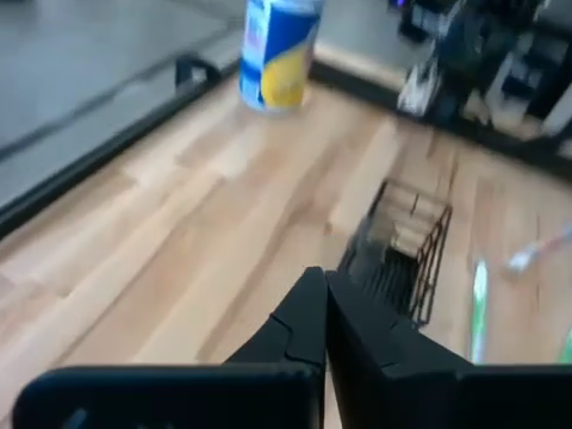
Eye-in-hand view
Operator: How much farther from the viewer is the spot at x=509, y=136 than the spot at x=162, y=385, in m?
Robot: 0.661 m
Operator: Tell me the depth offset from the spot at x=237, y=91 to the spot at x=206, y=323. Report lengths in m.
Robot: -0.305 m
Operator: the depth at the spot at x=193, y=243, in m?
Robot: 0.434 m
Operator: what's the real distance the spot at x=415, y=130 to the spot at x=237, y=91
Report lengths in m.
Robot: 0.324 m
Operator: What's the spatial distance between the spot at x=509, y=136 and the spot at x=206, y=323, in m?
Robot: 0.632 m
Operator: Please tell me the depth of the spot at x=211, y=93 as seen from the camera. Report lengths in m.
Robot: 0.659 m
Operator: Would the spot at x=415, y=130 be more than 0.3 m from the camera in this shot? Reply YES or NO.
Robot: YES
